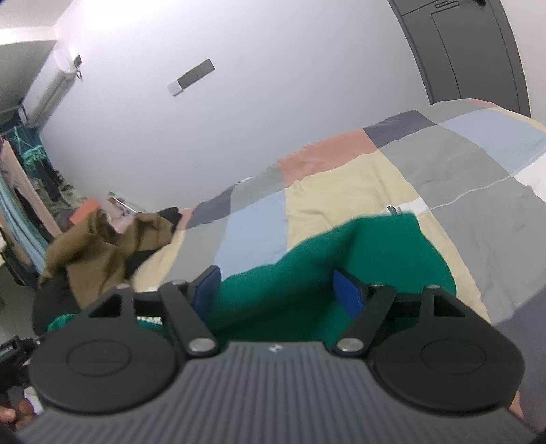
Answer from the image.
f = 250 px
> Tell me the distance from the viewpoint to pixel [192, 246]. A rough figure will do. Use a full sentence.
The distance from the camera to pixel [192, 246] is 0.6 m.
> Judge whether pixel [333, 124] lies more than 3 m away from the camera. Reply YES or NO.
NO
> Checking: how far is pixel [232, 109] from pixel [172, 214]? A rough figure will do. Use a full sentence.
The straight-line distance between pixel [232, 109] and pixel [172, 214] is 1.1 m.
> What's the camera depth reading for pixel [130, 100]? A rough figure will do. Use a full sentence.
The distance from the camera to pixel [130, 100] is 1.6 m.
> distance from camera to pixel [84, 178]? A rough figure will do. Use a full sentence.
The camera depth at pixel [84, 178] is 1.8 m.
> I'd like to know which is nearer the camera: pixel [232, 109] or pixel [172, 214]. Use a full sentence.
Between pixel [232, 109] and pixel [172, 214], the one more in the foreground is pixel [172, 214].
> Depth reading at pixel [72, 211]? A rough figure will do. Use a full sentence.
Along the camera's viewing axis, pixel [72, 211] is 1.6 m out.
